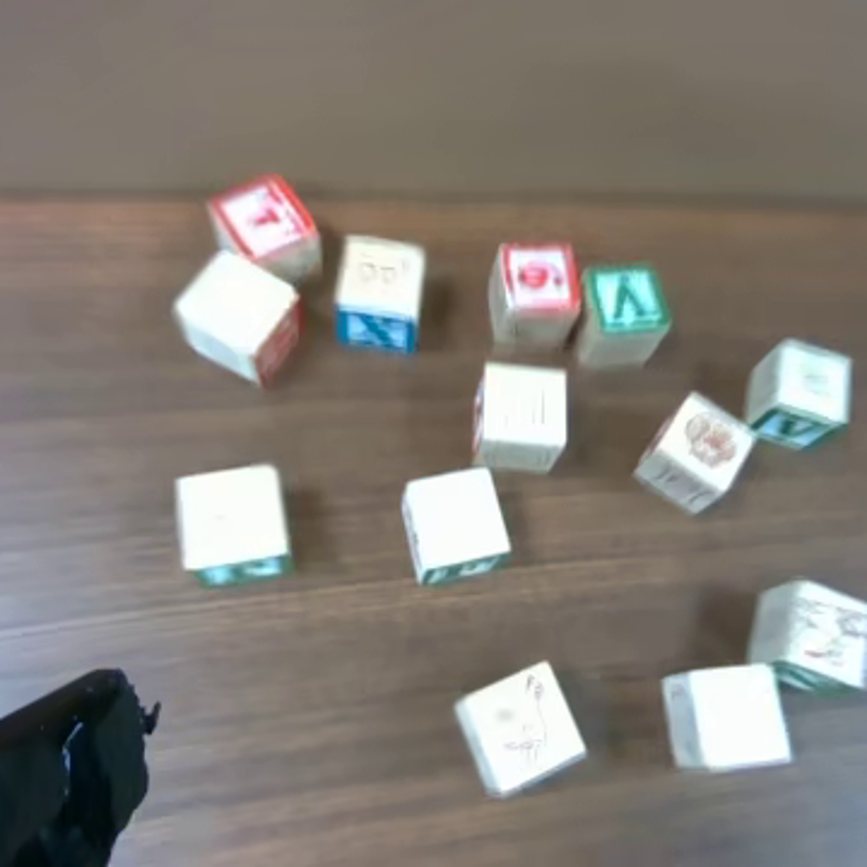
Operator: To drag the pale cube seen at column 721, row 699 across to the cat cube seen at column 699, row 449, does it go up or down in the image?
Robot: up
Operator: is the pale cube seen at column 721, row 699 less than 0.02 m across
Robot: no
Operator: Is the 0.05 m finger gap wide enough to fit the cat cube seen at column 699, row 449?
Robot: yes
